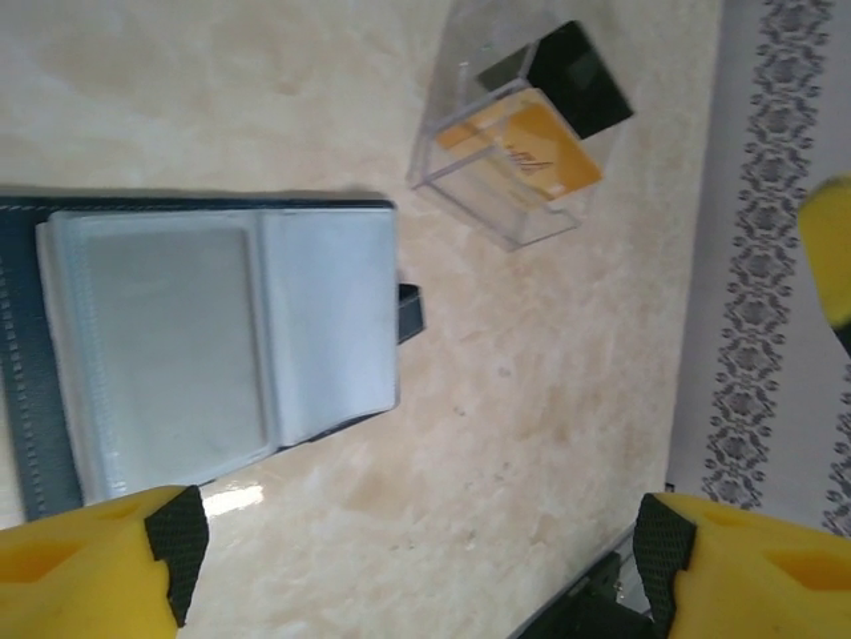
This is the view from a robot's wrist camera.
**The gripper must shift which way to line up with the tan-orange credit card located at (532, 149), left or right?**
Right.

**What lateral offset do the fingertips have to make up to be aligned with the black card located at (575, 75) (centimetres)?**
Right by 7.6 cm.

**How far ahead along the tool axis is the tan-orange credit card located at (532, 149) from the TCP (centimetres)?**
21.9 cm.

